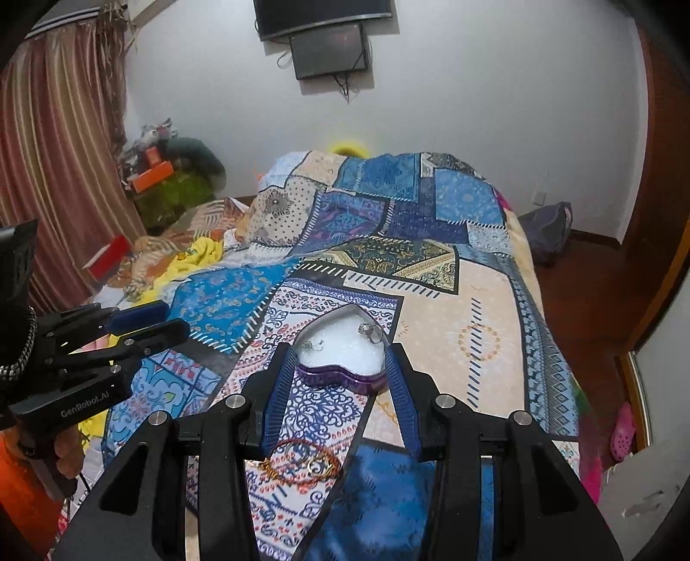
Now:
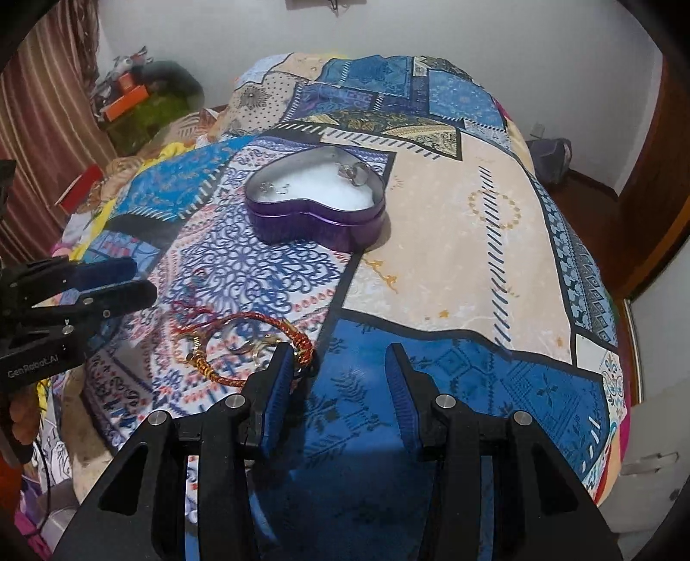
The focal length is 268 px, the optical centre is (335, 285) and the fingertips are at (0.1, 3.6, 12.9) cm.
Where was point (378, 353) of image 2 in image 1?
[384, 465]
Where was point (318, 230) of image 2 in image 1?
[346, 382]
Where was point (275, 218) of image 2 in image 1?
[315, 374]
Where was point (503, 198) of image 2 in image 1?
[488, 330]
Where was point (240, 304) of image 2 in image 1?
[294, 431]
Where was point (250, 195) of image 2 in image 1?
[297, 355]
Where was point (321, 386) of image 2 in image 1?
[348, 484]
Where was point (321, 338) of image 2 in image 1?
[348, 456]
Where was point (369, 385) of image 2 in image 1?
[377, 483]
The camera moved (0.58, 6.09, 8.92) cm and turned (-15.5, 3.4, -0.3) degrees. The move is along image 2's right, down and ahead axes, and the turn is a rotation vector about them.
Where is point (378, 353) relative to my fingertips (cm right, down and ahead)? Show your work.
Match in image 1: (384, 465)
Lens distortion: too large to triangulate
Estimated depth ≈ 12.8 cm
Right of the camera ≈ 2.1 cm
Down from the camera ≈ 3.4 cm
Offset = (right, down, depth) − fingertips = (2.1, 3.4, 12.8) − (0.1, 3.6, 12.9) = (2.0, -0.2, -0.1) cm
Would closing now pinch that exact spot? yes
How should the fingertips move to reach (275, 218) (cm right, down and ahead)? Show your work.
Match in image 1: (315, 374)
Lens distortion: too large to triangulate
Estimated depth ≈ 16.8 cm
Right of the camera ≈ -3.9 cm
Down from the camera ≈ -4.4 cm
Offset = (right, down, depth) − fingertips = (-3.9, -4.4, 16.8) − (0.1, 3.6, 12.9) = (-4.0, -8.0, 3.9) cm
Would closing now pinch that exact spot? no
